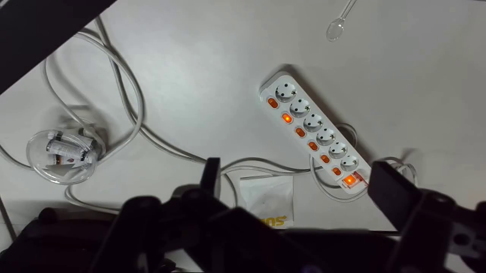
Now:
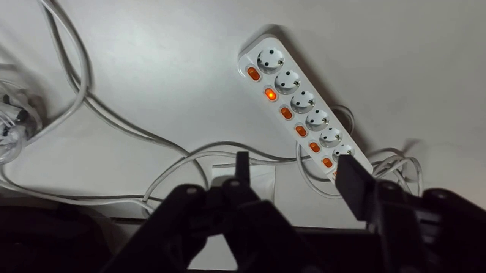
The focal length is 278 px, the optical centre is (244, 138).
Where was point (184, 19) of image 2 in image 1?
[217, 64]
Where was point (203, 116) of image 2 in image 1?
[232, 138]
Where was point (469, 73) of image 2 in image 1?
[450, 91]
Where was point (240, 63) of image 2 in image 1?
[261, 96]
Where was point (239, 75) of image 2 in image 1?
[260, 104]
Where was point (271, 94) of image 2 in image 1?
[287, 118]
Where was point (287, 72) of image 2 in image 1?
[299, 100]
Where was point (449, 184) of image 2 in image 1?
[446, 186]
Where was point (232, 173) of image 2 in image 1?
[257, 184]
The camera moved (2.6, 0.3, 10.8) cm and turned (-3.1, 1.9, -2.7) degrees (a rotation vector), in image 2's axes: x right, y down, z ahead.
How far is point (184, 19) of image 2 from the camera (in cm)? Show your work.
Match in image 1: (217, 64)
Lens distortion: small
With the camera's turn undone = (217, 64) rotated by (3.1, -1.9, 2.7) degrees = (211, 46)
Parallax in x = 211 − 184 = 27 px
Pixels from centre = 211 − 244 = -33 px
Depth = (focal length × move right − pixels from centre × move ahead) / parallax = (278 × 2.6 − (-33) × 10.8) / 27 = (722.8 − (-356.4)) / 27 = 1079.2 / 27 = 40.0 cm
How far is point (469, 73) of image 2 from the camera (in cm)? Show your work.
Match in image 1: (450, 91)
Lens distortion: small
With the camera's turn undone = (450, 91) rotated by (3.1, -1.9, 2.7) degrees = (440, 86)
Parallax in x = 440 − 469 = -29 px
Pixels from centre = 440 − 244 = 196 px
Depth = (focal length × move right − pixels from centre × move ahead) / parallax = (278 × 2.6 − 196 × 10.8) / (-29) = (722.8 − 2116.8) / (-29) = -1394 / (-29) = 48.1 cm
